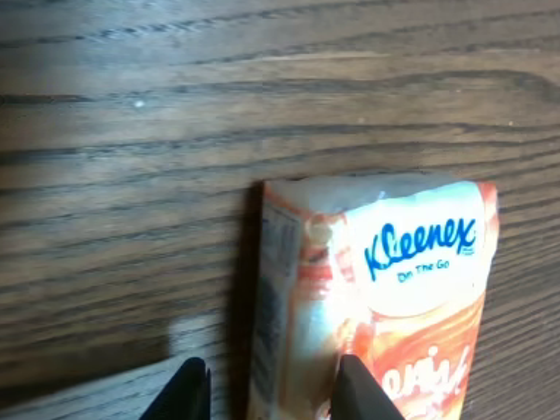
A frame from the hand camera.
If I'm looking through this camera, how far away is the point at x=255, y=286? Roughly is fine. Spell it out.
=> eleven centimetres
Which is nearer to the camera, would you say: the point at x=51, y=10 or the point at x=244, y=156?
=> the point at x=51, y=10
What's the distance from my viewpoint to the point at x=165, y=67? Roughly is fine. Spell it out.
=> nine centimetres
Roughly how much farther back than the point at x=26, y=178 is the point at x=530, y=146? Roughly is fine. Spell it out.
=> seven centimetres
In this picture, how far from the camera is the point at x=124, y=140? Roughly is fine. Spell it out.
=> nine centimetres
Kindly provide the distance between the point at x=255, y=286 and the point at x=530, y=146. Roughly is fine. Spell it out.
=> ten centimetres
